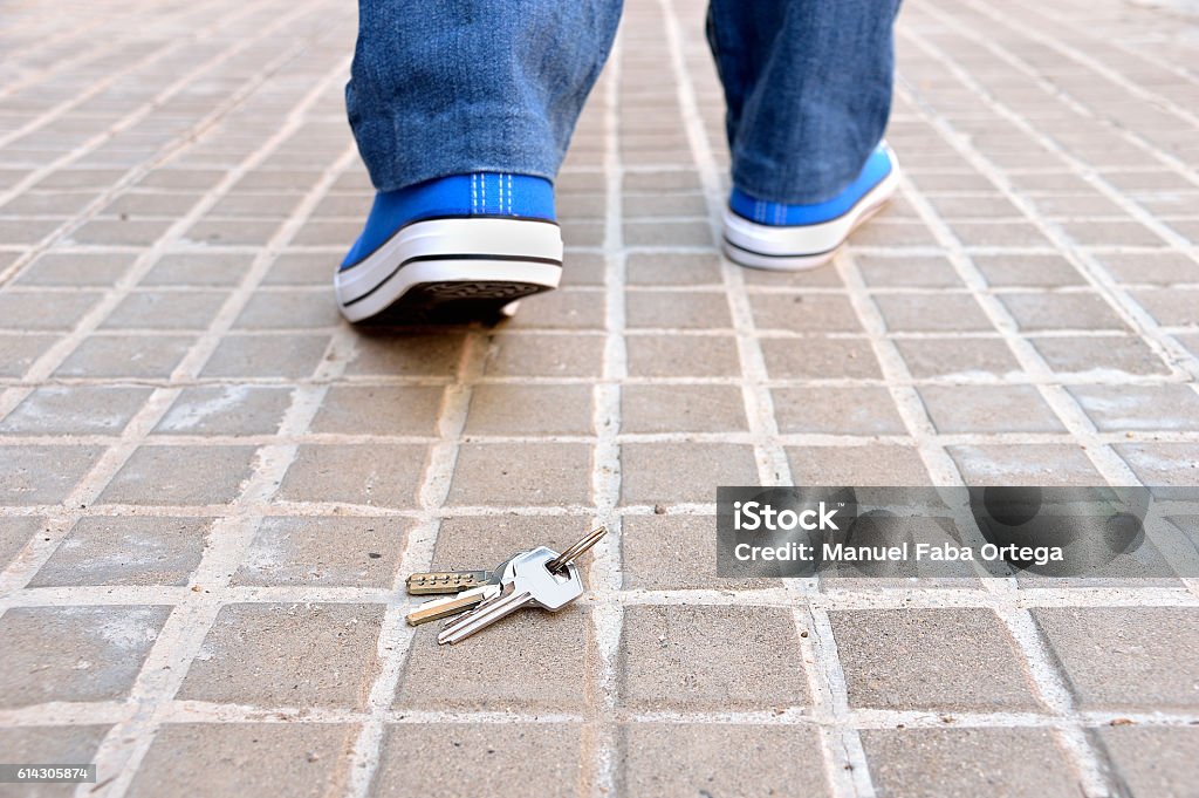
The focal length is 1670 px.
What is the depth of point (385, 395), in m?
0.753
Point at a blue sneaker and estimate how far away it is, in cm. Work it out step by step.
Location: (453, 249)
Endpoints: (334, 282), (554, 222)
Size in pixels = √((554 − 334)² + (282 − 222)²) = 228 px
Actual size ≈ 9.8 cm
Depth = focal length × actual size ÷ size in pixels = 1670 × 9.8 ÷ 228 = 71.8 cm
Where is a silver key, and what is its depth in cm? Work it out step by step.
Location: (519, 594)
Endpoints: (438, 638), (575, 565)
Size in pixels = √((575 − 438)² + (638 − 565)²) = 155 px
Actual size ≈ 5.6 cm
Depth = focal length × actual size ÷ size in pixels = 1670 × 5.6 ÷ 155 = 60.3 cm
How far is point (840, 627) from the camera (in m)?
0.595
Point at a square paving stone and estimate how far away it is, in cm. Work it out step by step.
Location: (932, 661)
Endpoints: (838, 647), (1028, 676)
Size in pixels = √((1028 − 838)² + (676 − 647)²) = 192 px
Actual size ≈ 6.6 cm
Depth = focal length × actual size ÷ size in pixels = 1670 × 6.6 ÷ 192 = 57.4 cm
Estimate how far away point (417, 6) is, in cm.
70.1
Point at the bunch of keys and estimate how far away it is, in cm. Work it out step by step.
Location: (501, 590)
Endpoints: (408, 618), (607, 532)
Size in pixels = √((607 − 408)² + (618 − 532)²) = 217 px
Actual size ≈ 7.8 cm
Depth = focal length × actual size ÷ size in pixels = 1670 × 7.8 ÷ 217 = 60.0 cm
